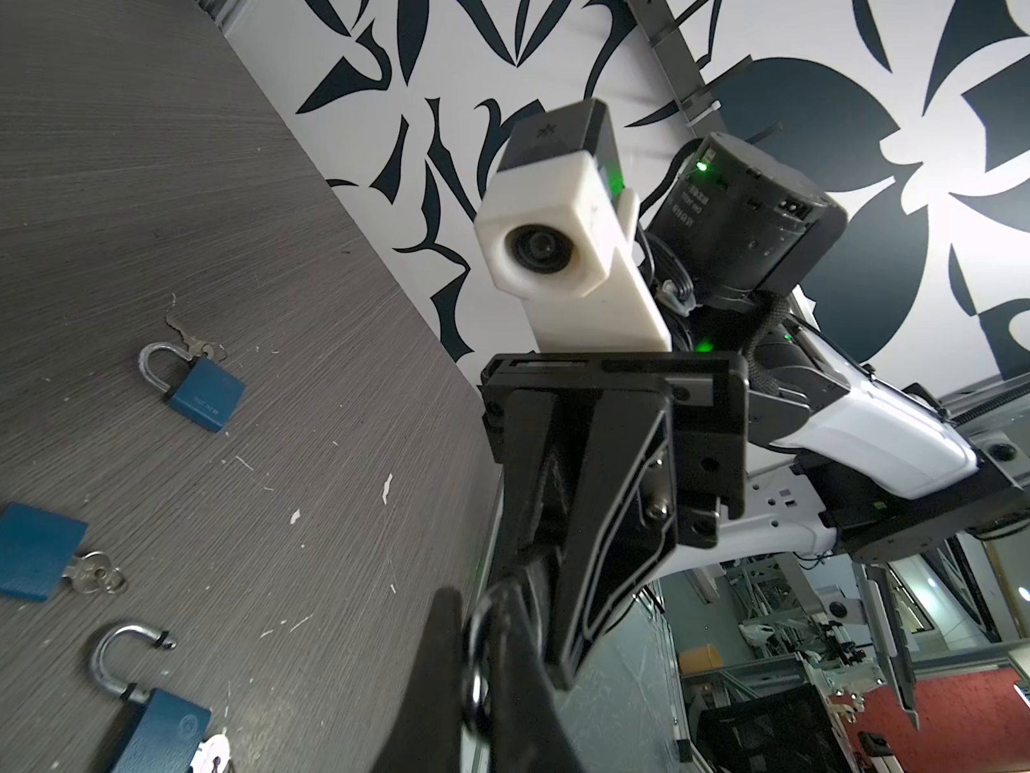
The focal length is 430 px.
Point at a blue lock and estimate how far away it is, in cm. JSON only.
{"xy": [205, 398], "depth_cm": 31.7}
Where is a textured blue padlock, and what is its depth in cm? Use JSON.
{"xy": [20, 562], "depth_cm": 20.9}
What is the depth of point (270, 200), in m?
0.500
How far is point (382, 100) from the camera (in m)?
0.621
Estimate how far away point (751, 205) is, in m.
0.176
